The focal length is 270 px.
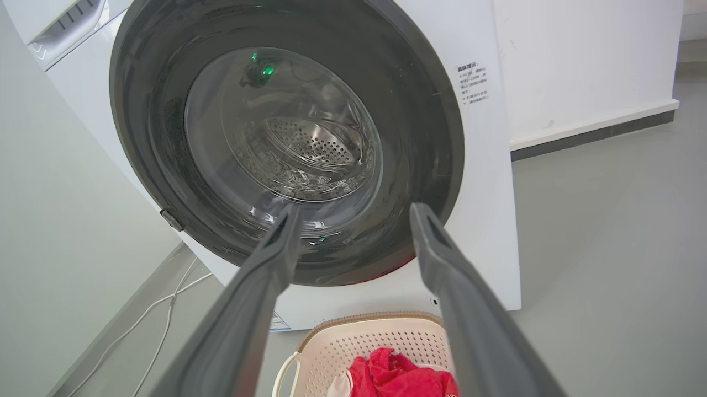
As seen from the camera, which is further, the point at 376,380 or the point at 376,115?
the point at 376,380

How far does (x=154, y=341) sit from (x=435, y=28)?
4.029ft

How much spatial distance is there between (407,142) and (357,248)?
0.20 meters

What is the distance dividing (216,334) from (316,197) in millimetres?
424

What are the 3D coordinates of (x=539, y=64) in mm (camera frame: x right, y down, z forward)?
(560, -389, 792)

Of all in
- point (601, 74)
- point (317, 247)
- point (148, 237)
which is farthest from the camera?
point (148, 237)

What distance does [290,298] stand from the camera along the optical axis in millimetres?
620

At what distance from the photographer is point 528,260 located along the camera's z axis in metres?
0.64

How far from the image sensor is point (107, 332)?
1.05 m

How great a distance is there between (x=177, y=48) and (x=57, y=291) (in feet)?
3.78

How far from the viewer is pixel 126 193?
114.8 cm

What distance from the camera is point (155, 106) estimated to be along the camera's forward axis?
1.232ft

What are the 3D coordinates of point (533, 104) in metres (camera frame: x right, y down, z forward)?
(0.584, -0.291, 0.861)

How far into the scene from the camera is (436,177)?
1.135 ft

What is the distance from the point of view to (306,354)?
0.53 meters

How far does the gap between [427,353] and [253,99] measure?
0.55m

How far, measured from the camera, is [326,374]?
557 mm

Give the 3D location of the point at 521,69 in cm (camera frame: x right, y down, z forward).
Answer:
(51.3, -37.9, 80.8)

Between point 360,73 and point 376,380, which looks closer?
point 360,73

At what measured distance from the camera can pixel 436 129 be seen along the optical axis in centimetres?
31.0

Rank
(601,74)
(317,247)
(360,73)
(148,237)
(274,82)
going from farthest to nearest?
1. (148,237)
2. (601,74)
3. (317,247)
4. (274,82)
5. (360,73)

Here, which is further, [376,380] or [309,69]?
[376,380]

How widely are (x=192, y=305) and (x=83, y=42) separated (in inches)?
37.38
